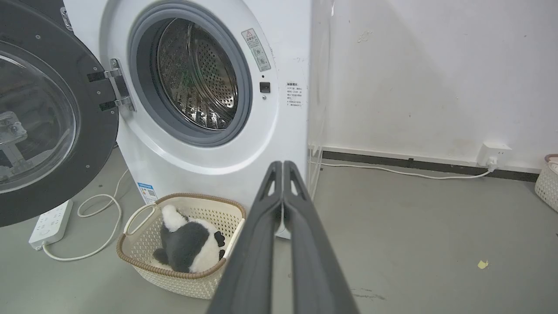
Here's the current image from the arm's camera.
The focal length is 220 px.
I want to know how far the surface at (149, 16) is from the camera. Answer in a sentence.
The distance between the lens and the surface at (149, 16) is 45.7 cm.
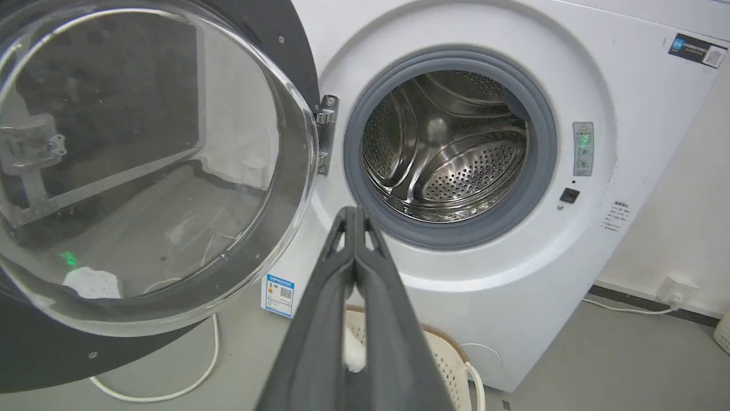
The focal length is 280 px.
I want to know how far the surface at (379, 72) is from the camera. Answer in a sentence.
The distance between the lens and the surface at (379, 72) is 43.8 cm.
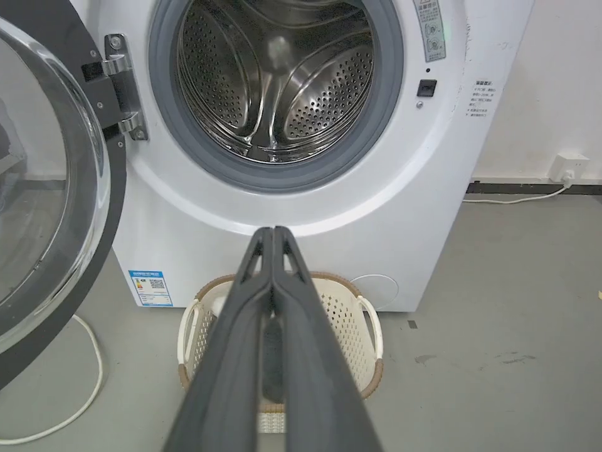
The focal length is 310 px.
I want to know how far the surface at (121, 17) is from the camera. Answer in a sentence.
The distance between the lens and the surface at (121, 17) is 35.3 cm.
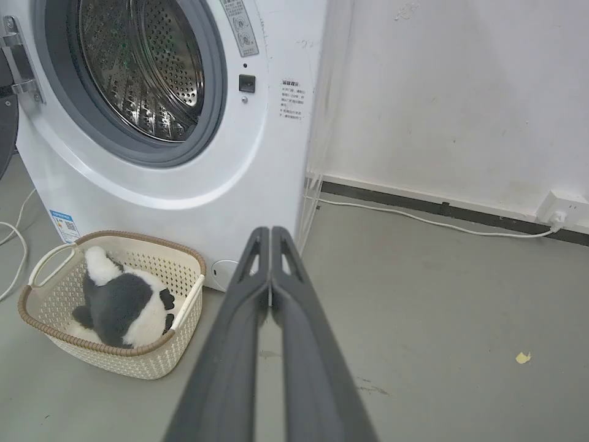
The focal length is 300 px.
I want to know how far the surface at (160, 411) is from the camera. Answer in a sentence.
The distance between the lens and the surface at (160, 411) is 50.3 cm.
